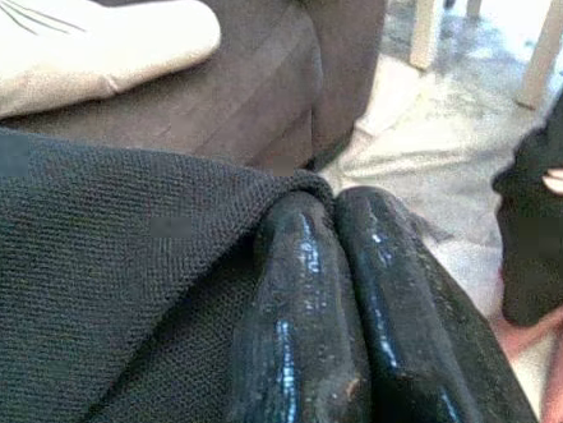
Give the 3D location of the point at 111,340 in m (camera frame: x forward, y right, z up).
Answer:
(0.091, -0.030, -0.023)

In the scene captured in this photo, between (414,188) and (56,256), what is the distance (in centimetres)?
99.2

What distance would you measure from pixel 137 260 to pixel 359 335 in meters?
0.051

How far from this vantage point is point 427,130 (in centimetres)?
115.0

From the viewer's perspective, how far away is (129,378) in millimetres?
92

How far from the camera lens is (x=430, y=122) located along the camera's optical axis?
46.01 inches

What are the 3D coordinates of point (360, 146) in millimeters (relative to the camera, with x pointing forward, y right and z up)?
(1132, 172, 141)

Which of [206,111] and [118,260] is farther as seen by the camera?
[206,111]

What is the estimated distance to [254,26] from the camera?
2.382 ft

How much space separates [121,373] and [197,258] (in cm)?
2.5

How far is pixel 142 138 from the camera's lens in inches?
23.85

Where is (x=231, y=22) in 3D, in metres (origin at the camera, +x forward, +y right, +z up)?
(0.717, -0.068, 0.258)

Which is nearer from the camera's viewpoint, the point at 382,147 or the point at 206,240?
the point at 206,240

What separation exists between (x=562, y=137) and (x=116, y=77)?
0.499 m

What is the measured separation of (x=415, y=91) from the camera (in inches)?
49.03

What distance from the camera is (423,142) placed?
1.126 meters

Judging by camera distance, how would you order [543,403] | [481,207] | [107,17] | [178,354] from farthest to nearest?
[481,207]
[543,403]
[107,17]
[178,354]

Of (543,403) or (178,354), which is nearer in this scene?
(178,354)

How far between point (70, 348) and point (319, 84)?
0.753m

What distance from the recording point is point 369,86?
925mm

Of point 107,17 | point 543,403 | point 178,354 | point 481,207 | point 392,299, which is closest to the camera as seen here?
point 392,299

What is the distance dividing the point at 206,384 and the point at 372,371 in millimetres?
41

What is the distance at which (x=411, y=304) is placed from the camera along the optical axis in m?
0.063
